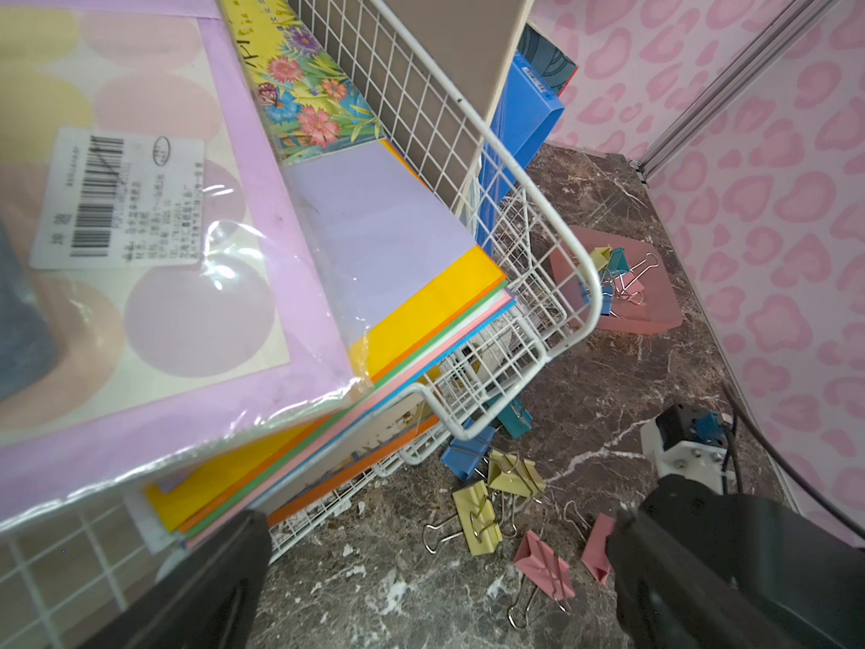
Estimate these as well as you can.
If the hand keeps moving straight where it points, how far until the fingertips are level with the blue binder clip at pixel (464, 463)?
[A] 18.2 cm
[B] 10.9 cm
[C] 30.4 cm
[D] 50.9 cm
[A]
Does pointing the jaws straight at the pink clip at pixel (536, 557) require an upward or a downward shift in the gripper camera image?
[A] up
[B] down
[B]
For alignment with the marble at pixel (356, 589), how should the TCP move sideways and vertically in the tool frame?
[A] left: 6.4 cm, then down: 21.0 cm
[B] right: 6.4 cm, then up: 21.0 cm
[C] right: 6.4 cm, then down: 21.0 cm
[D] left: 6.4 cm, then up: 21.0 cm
[A]
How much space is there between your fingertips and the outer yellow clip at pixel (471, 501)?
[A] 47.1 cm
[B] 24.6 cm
[B]
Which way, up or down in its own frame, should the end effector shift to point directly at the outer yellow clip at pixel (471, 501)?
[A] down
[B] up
[A]
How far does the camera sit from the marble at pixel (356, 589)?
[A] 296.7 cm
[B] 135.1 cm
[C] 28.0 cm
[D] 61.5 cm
[C]
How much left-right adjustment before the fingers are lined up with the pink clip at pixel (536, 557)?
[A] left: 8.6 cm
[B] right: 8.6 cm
[B]
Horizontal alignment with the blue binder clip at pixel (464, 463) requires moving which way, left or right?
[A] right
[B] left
[A]
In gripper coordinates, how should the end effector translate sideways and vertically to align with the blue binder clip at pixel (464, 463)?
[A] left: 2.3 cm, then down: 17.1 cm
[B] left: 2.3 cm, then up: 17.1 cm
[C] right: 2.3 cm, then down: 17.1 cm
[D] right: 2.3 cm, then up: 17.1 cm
[C]
